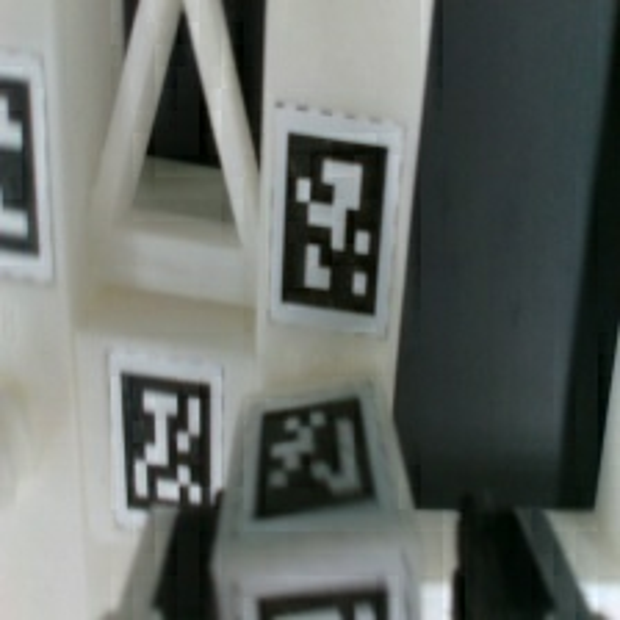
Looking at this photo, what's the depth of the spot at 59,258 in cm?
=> About 9.2 cm.
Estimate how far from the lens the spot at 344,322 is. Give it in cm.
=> 9.4 cm or so.
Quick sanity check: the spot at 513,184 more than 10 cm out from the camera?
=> yes
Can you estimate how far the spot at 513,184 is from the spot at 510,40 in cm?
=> Just about 3.2 cm.
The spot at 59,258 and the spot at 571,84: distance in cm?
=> I get 18.0 cm.
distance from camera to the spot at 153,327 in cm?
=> Maybe 9.7 cm.
